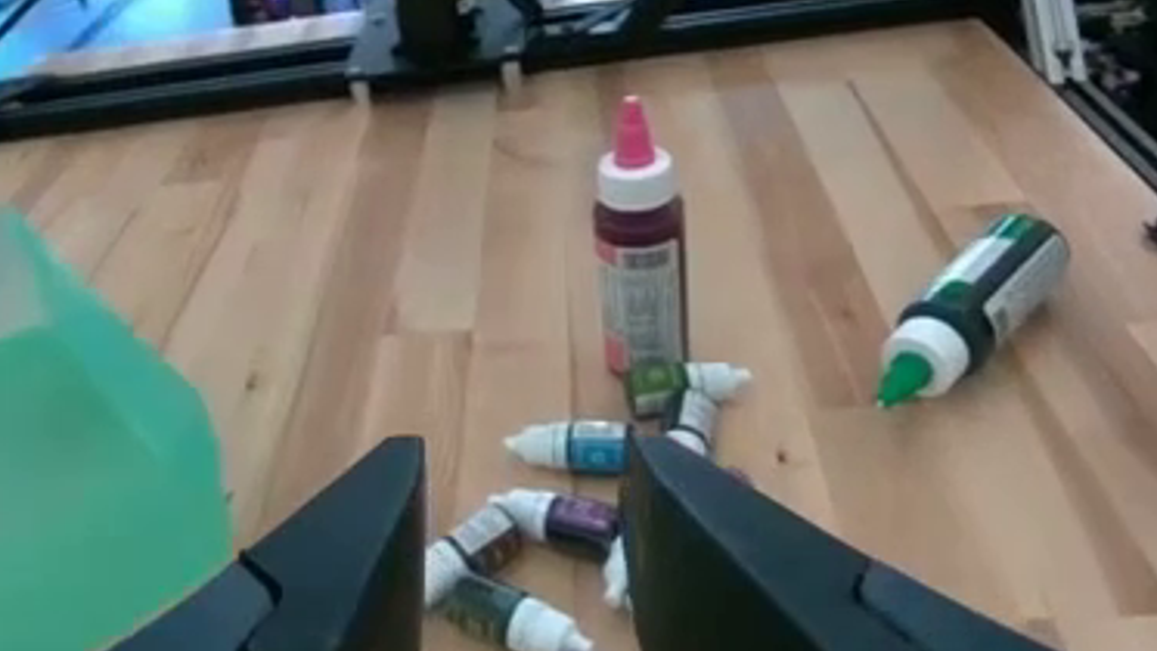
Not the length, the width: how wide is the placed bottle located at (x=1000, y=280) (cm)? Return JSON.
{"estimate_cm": 3.2}

